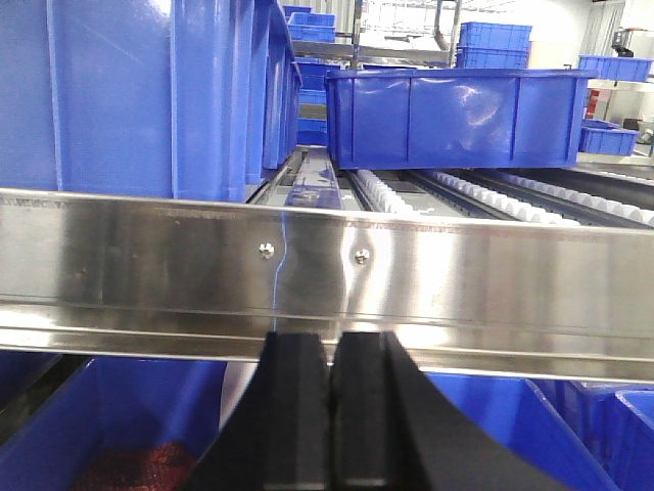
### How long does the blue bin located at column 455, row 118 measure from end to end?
17.4 inches

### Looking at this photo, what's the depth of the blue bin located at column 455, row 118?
34.9 inches

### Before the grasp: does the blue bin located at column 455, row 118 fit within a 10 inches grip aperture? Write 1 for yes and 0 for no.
1

